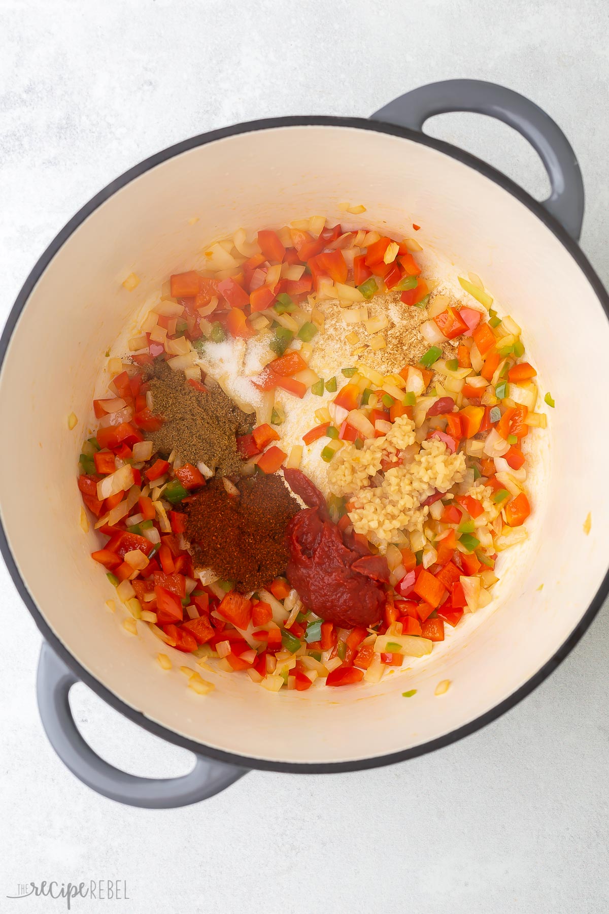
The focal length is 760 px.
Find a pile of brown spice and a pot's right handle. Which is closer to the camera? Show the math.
Pile of brown spice: pixel (242, 529), depth ≈ 35.3 cm
Pot's right handle: pixel (510, 116), depth ≈ 28.7 cm
Compare the depths: 28.7 < 35.3
Closer: pot's right handle
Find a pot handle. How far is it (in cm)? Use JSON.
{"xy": [106, 772], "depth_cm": 29.5}
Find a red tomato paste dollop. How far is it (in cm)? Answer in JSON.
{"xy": [331, 564], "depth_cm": 34.3}
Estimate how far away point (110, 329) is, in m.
0.360
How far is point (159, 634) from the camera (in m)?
0.345
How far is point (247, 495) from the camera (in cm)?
36.3
